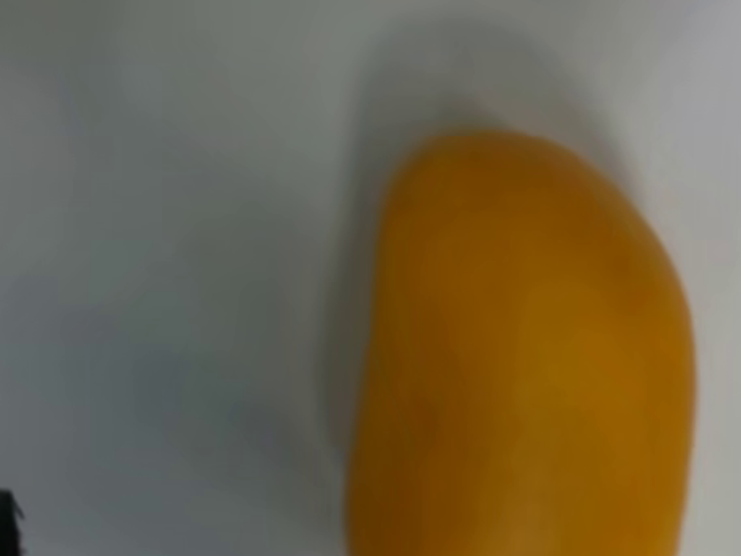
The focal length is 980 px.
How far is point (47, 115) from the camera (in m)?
0.20
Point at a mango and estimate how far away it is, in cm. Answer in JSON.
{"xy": [518, 414], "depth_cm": 16.3}
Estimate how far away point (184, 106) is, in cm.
20.2
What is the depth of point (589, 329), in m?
0.16
